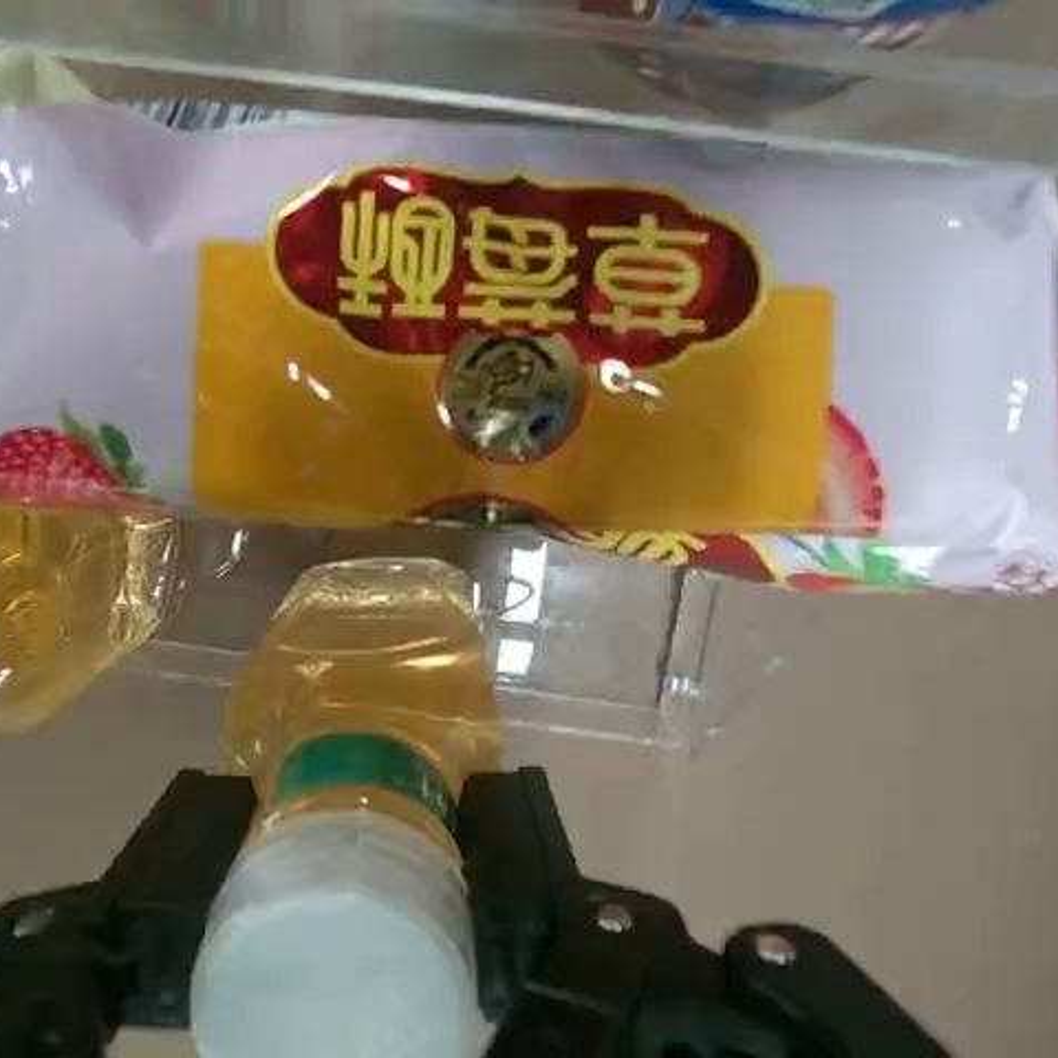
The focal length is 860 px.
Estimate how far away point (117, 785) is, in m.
0.313
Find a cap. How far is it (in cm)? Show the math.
Pixel: (336, 948)
Edge pixels: (206, 934), (470, 934)
Size in pixels = 470 − 206 = 264 px
True size ≈ 3.2 cm
Depth = focal length × true size ÷ size in pixels = 860 × 3.2 ÷ 264 = 10.4 cm
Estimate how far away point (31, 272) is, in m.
0.109
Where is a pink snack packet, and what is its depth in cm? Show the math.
Pixel: (776, 369)
Edge pixels: (441, 518), (478, 129)
Size in pixels = √((478 − 441)² + (518 − 129)²) = 391 px
True size ≈ 5.3 cm
Depth = focal length × true size ÷ size in pixels = 860 × 5.3 ÷ 391 = 11.7 cm
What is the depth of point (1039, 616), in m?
0.285
